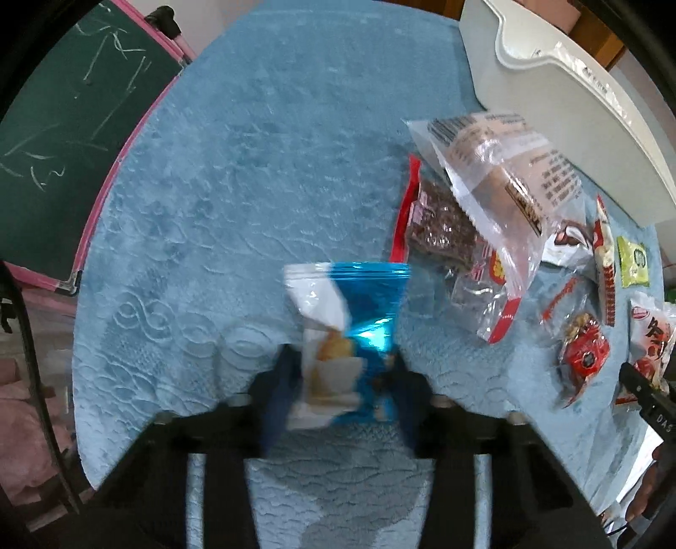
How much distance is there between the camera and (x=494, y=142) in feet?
0.317

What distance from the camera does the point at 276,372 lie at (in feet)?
0.296

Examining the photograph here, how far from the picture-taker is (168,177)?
134mm

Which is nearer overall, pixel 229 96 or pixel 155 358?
pixel 155 358

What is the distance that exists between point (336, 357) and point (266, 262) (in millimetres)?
58

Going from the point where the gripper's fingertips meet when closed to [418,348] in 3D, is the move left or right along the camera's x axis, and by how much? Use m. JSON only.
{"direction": "right", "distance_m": 0.040}

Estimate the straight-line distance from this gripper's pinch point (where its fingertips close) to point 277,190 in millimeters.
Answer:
92

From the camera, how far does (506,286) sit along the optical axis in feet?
0.309

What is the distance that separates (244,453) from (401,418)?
5.5 centimetres

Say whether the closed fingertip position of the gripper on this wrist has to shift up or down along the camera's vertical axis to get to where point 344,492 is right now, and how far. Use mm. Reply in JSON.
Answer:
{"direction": "down", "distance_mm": 76}

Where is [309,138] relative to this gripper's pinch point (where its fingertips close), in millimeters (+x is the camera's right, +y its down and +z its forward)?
(-16, -124, 7)

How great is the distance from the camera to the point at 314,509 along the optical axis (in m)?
0.106

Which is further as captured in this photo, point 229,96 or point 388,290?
point 229,96

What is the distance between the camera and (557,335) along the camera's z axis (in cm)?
12.1

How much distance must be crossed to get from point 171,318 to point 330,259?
0.301ft

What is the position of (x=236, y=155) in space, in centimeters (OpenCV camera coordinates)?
(-6.1, -8.0, 13.6)

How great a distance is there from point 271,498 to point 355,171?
0.623ft

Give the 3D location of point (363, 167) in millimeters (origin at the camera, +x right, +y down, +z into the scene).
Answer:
(15, -67, 135)

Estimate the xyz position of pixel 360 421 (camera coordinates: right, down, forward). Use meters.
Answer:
(0.012, 0.064, 0.111)

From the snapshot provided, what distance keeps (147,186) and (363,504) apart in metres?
0.239

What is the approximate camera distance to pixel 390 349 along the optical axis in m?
0.108

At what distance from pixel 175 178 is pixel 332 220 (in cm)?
10.8

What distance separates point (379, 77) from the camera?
5.90 inches

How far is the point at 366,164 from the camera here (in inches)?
5.33

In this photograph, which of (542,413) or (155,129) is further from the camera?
(155,129)

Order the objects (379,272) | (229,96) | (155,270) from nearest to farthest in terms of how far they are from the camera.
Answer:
(379,272) → (155,270) → (229,96)

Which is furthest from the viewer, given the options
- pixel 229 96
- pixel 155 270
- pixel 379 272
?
pixel 229 96
